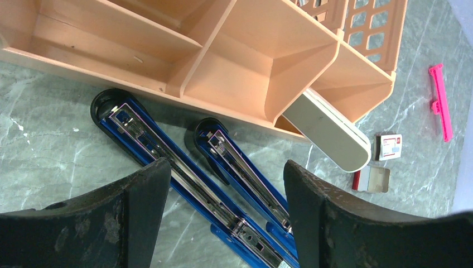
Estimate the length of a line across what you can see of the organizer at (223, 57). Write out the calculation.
True size ≈ 25.7 cm
Edges: (34, 68), (394, 68)
Apparent size = 394 − 34 = 360 px
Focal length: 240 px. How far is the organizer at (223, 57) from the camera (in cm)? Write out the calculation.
Depth = focal length × true size ÷ apparent size = 240 × 25.7 ÷ 360 = 17.1 cm
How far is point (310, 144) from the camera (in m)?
0.282
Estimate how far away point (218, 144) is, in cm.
18.7
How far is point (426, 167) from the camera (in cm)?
49.6
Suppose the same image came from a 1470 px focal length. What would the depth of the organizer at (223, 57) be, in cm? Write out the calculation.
Depth = focal length × true size ÷ apparent size = 1470 × 25.7 ÷ 360 = 104.9 cm
